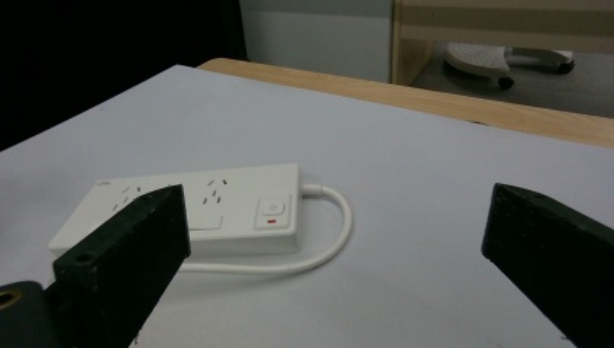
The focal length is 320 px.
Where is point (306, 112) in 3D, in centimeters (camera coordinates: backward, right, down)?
(-42.4, 0.0, -8.2)

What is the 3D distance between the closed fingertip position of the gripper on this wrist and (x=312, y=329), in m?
0.14

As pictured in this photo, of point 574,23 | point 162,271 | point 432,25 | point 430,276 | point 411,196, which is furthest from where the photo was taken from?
point 432,25

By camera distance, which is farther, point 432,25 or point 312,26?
point 312,26

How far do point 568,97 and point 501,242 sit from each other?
5.846 ft

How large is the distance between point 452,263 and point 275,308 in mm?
133

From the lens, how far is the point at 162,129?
0.44 m

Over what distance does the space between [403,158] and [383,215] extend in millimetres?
82

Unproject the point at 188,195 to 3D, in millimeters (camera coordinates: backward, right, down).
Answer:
(-288, -107, 20)

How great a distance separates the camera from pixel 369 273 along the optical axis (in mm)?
233

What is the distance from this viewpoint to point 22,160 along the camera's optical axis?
1.386ft

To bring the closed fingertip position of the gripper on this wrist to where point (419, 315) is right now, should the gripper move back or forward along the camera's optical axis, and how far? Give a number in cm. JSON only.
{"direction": "forward", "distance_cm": 9.3}

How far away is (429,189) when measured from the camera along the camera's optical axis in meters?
0.29

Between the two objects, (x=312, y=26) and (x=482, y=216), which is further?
(x=312, y=26)

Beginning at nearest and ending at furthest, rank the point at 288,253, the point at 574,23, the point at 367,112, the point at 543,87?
the point at 288,253 < the point at 367,112 < the point at 574,23 < the point at 543,87

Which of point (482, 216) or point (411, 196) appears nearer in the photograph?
point (482, 216)

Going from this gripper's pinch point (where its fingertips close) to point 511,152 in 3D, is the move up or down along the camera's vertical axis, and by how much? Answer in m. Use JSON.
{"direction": "up", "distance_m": 0.027}

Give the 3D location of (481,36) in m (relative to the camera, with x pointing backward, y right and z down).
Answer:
(-1.247, 0.698, -0.545)

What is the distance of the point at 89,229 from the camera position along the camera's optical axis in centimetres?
26.9

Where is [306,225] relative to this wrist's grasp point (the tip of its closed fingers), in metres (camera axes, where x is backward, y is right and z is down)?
(-0.164, -0.009, 0.039)

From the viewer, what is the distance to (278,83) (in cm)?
54.7

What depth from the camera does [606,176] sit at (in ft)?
0.91

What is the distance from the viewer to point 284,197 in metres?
0.27

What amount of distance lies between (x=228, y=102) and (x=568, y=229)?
459 mm

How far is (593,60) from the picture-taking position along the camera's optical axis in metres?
1.64

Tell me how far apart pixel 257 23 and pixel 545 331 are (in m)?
1.75

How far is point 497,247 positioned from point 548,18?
4.660 feet
